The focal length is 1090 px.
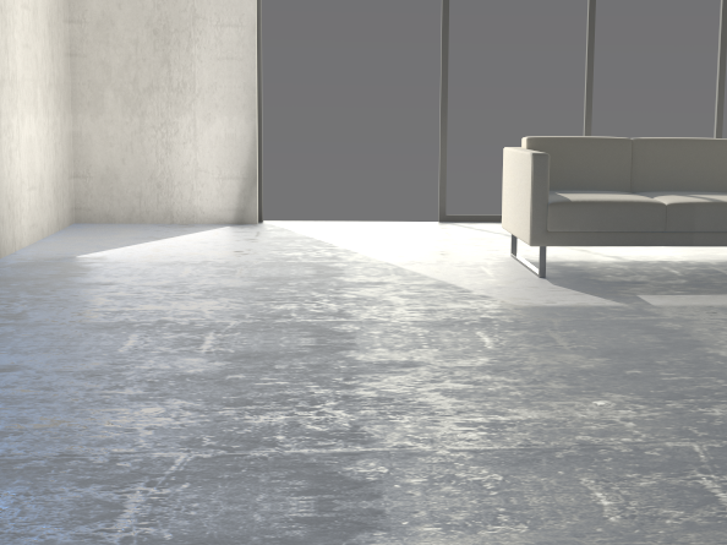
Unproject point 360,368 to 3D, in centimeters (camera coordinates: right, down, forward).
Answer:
(-1, 29, 333)

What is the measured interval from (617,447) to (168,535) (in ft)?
3.56

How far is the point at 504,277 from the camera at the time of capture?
513cm

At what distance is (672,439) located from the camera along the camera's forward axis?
8.54ft

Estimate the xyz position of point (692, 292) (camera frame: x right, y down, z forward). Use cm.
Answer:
(146, 9, 474)

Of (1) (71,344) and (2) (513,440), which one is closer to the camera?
(2) (513,440)

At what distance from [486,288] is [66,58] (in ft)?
12.0

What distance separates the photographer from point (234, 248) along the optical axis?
20.2ft

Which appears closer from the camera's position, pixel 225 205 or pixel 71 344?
pixel 71 344

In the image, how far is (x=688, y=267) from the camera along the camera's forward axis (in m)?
5.49

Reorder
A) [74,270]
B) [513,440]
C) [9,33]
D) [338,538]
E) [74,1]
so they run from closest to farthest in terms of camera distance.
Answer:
[338,538], [513,440], [74,270], [9,33], [74,1]

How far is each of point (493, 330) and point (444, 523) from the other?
187 centimetres

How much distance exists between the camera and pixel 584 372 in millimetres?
3266

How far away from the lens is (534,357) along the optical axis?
11.4 feet

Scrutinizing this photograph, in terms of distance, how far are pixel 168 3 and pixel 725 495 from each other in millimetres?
5779

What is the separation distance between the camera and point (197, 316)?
415 centimetres

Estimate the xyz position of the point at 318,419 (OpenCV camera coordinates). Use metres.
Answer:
(-0.11, 0.37, 2.78)

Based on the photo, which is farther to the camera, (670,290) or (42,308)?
(670,290)

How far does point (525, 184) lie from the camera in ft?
17.0

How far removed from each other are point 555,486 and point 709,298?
2.57 meters

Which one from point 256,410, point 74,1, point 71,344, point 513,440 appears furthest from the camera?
point 74,1

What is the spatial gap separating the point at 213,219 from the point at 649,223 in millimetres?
3300

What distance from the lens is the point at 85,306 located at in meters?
4.34
